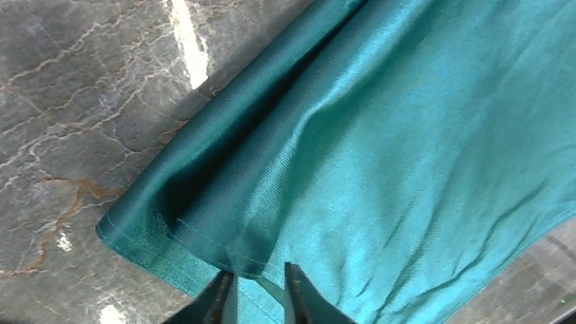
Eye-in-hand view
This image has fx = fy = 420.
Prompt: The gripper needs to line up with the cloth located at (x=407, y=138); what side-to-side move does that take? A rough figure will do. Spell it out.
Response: Sixty-eight millimetres right

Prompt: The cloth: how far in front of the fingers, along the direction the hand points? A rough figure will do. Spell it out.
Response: Seventy-one millimetres

